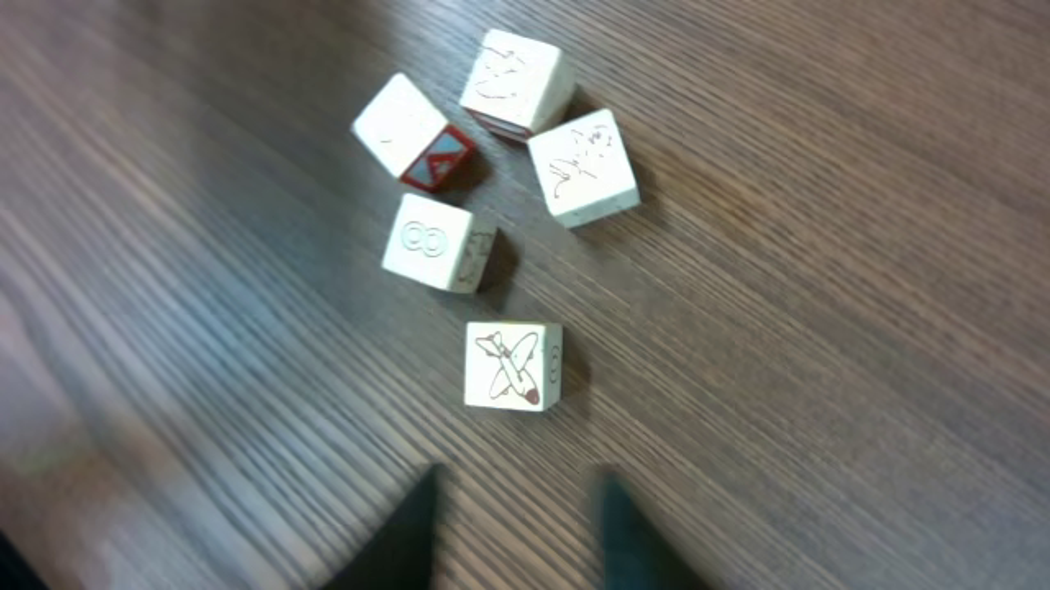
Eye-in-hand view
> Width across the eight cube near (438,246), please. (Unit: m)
0.038 meters
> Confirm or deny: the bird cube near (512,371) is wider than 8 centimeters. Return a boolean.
false
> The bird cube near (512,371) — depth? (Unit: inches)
7.3 inches
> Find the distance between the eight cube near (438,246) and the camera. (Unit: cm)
19.3 centimeters
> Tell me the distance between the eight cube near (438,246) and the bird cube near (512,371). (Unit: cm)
5.2 centimeters
